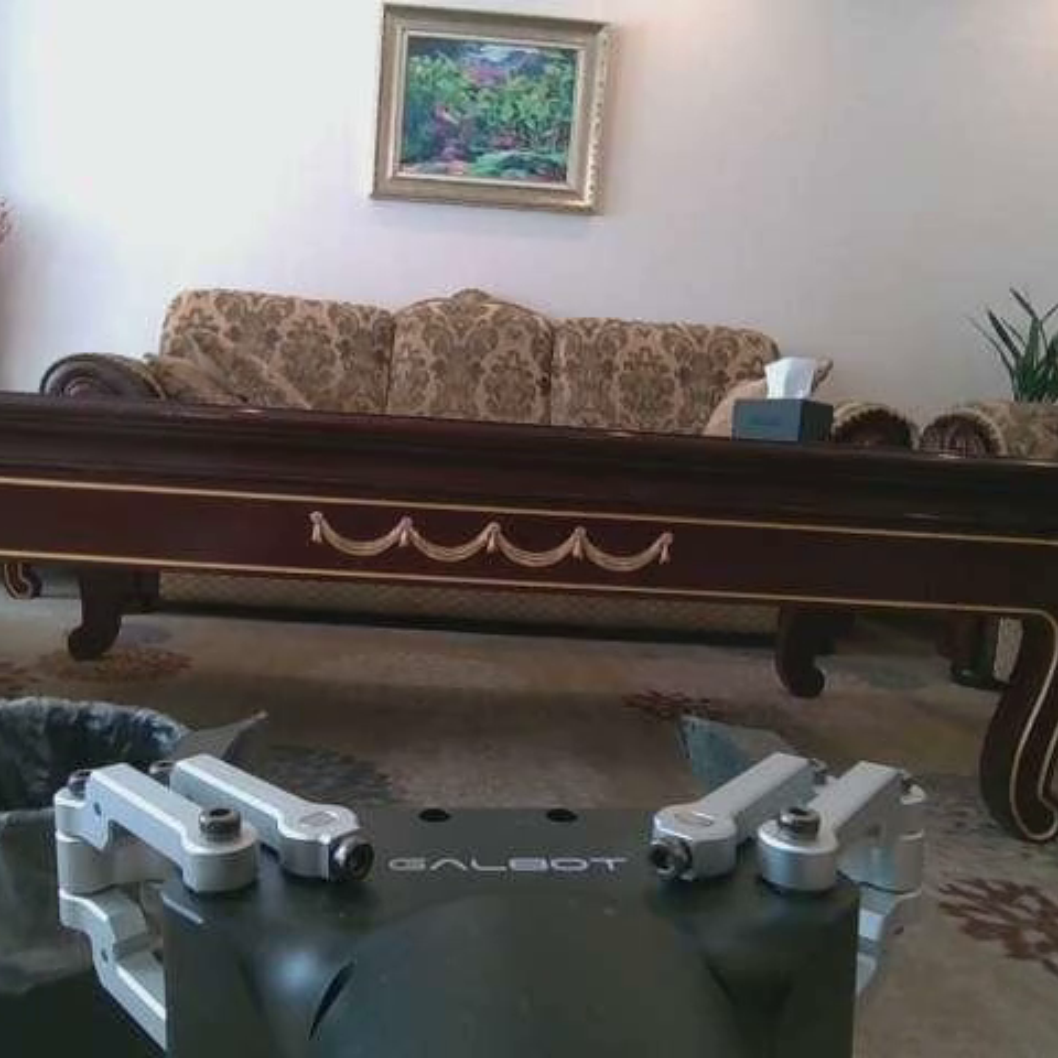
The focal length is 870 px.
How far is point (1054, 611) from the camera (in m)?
1.110
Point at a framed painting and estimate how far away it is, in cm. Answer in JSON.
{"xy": [492, 98], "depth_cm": 300.9}
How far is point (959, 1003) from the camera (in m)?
0.777
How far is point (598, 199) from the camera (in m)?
3.053
